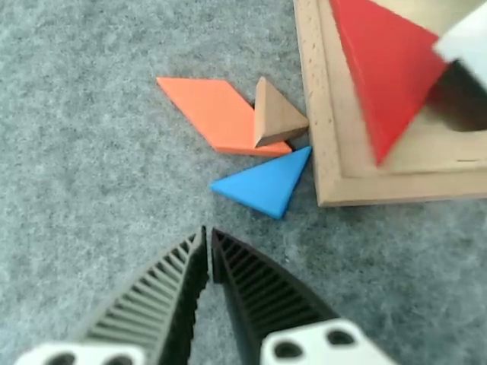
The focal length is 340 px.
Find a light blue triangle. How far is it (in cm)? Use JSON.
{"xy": [266, 183], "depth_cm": 14.9}
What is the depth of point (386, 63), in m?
0.151
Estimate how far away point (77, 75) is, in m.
0.181
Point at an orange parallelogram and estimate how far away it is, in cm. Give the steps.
Position in the image: (209, 110)
Opposite edges: (202, 135), (242, 97)
Size in pixels = √((242 − 202)² + (135 − 97)²) = 55 px
Actual size ≈ 2.6 cm
Distance = focal length × actual size / size in pixels = 340 × 2.6 / 55 = 16.1 cm
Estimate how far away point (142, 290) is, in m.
0.095
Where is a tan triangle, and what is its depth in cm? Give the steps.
Position in the image: (274, 117)
Opposite edges: (254, 112), (300, 112)
Size in pixels = 300 − 254 = 46 px
Actual size ≈ 2.0 cm
Distance = focal length × actual size / size in pixels = 340 × 2.0 / 46 = 14.8 cm
